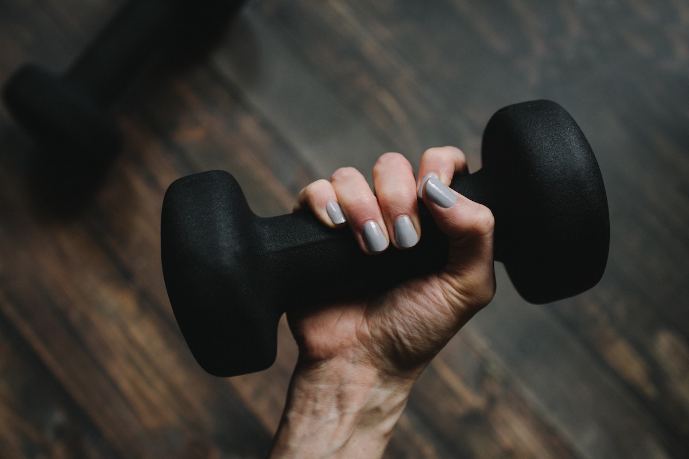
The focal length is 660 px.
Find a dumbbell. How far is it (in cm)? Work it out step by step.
Location: (329, 262)
Edges: (167, 290), (602, 190)
Apparent size = √((602 - 167)² + (290 - 190)²) = 446 px
Real size ≈ 18.3 cm
Depth = focal length · real size / apparent size = 660 · 18.3 / 446 = 27.1 cm
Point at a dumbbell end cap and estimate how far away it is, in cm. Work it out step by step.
Location: (216, 276)
Edges: (192, 175), (241, 373)
Apparent size = √((241 - 192)² + (373 - 175)²) = 204 px
Real size ≈ 8.2 cm
Depth = focal length · real size / apparent size = 660 · 8.2 / 204 = 26.5 cm
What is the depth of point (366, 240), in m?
0.277
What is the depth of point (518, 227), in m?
0.277
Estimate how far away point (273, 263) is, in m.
0.277
